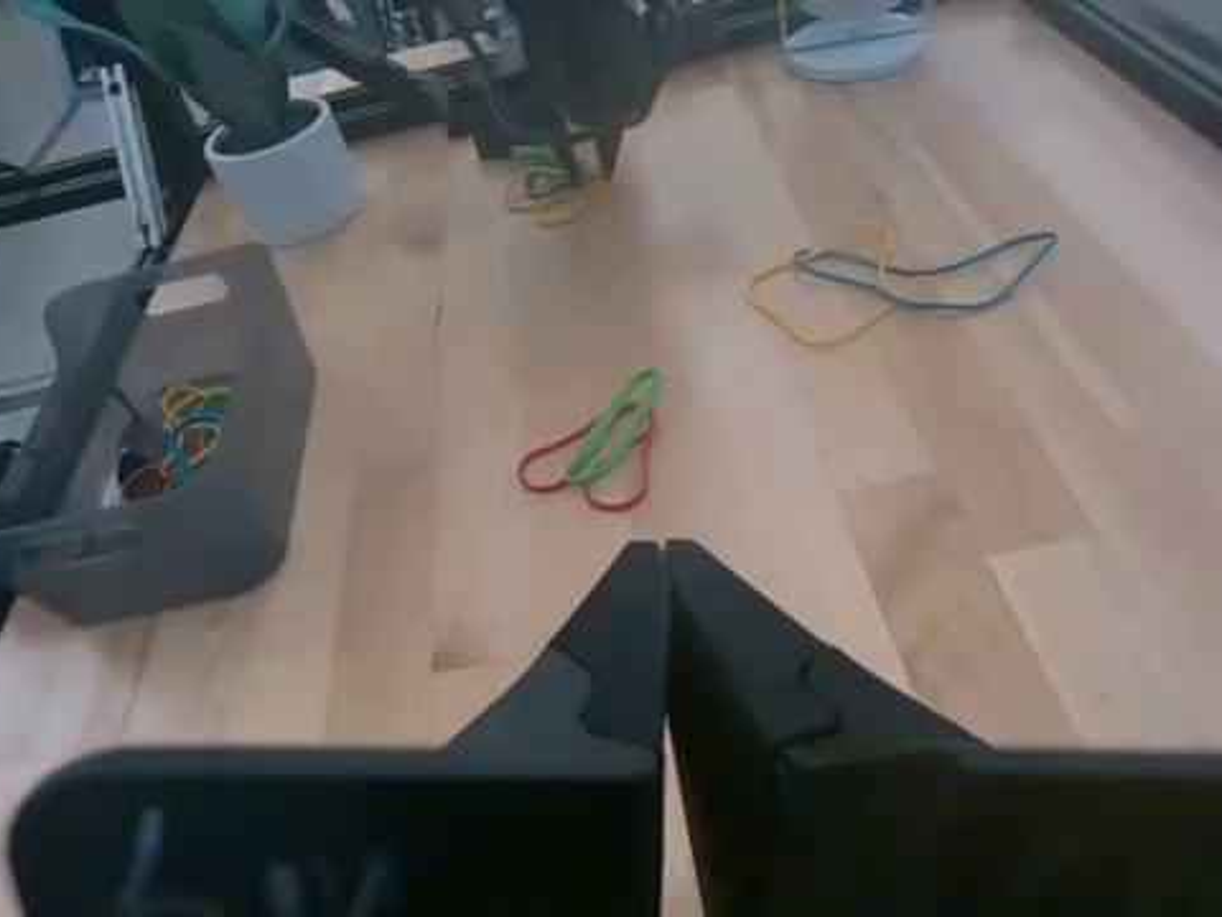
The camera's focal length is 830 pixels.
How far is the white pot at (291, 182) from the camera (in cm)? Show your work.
True size ≈ 9.1 cm
Opposite edges: (231, 197), (345, 147)
Size in pixels = √((345 − 231)² + (197 − 147)²) = 124 px
Depth = focal length × true size / size in pixels = 830 × 9.1 / 124 = 60.9 cm
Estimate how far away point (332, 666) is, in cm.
36.0
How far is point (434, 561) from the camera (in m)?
0.39
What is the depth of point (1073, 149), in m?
0.52
